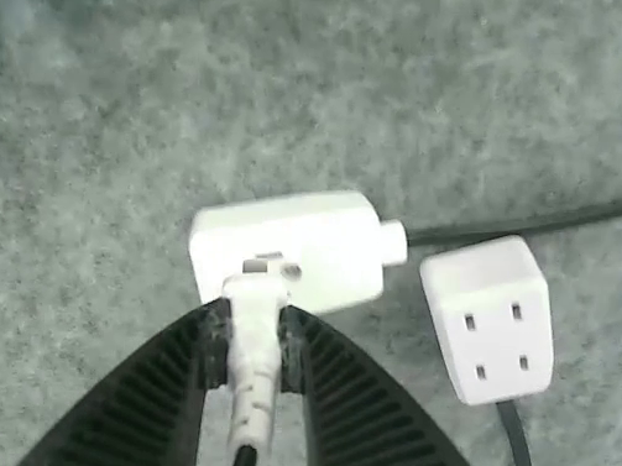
For reaching the cube socket at (489, 319), does the white outlet socket at (289, 244) go up or down in the picture?
down

Looking at this image, is the cube socket at (489, 319) too wide for a gripper whose fingers open to 40 mm?
no

If the robot picked up the cube socket at (489, 319), which horizontal direction would it need to carry it to reach the white two-prong plug?
left

